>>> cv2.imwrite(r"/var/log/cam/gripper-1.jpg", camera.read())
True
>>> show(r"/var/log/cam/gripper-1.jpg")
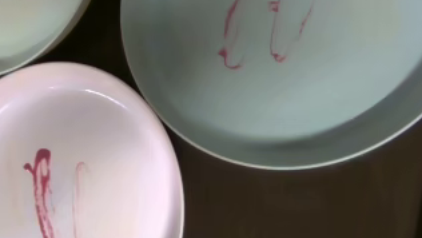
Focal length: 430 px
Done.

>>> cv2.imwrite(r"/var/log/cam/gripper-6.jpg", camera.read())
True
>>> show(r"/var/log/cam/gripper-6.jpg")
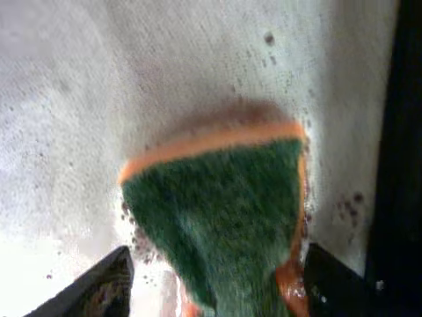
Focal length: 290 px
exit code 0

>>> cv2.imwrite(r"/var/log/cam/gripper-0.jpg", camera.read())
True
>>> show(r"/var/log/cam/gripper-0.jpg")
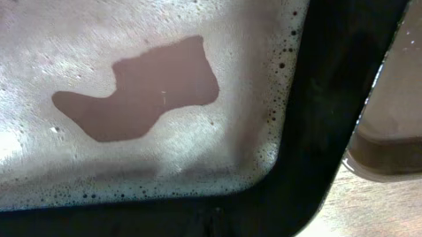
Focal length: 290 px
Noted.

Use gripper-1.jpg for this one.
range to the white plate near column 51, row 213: 10.4 inches
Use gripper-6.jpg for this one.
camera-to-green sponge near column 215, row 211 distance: 3.3 inches
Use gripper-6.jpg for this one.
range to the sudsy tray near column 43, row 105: 3.7 inches
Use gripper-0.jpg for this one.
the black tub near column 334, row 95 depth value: 3.6 inches
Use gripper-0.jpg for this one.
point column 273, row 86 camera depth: 4.0 inches
